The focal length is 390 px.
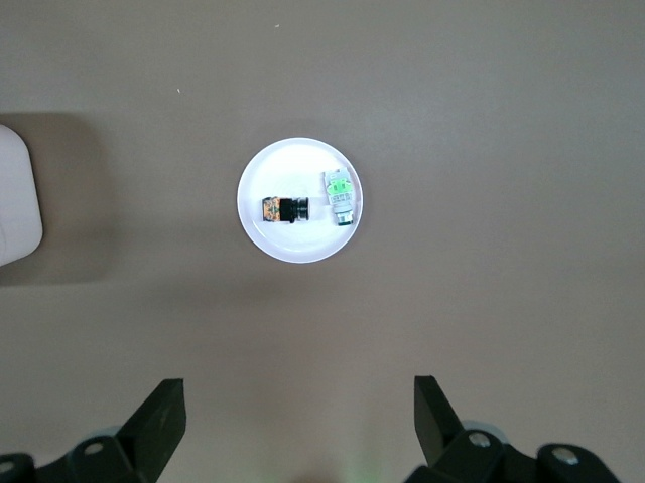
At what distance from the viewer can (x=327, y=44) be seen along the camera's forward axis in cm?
54.8

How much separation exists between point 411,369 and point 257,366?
25.4 centimetres

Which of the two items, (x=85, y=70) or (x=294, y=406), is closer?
(x=85, y=70)

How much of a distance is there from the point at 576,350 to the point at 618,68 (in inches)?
17.23

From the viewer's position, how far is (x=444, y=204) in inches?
23.31

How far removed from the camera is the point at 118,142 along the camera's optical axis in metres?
0.570

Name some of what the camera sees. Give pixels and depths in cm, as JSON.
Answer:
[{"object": "plate", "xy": [297, 245], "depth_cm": 60.0}, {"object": "orange switch", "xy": [283, 209], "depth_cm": 56.2}]

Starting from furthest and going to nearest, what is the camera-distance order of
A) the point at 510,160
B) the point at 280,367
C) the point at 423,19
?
the point at 280,367 > the point at 510,160 > the point at 423,19

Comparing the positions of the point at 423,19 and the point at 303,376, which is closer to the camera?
the point at 423,19

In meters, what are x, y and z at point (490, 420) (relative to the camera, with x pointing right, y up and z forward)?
(0.283, -0.303, 0.662)

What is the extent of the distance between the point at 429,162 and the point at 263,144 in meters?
0.248

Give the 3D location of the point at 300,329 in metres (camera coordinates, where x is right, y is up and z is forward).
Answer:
(-0.039, -0.139, 0.628)

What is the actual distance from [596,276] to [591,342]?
0.114 metres

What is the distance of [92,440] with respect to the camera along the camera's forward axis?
10.7 centimetres

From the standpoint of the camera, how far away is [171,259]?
0.604m

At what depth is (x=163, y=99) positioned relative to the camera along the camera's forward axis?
1.835ft

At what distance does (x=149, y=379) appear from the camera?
0.641 m

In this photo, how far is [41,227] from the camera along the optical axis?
580 millimetres
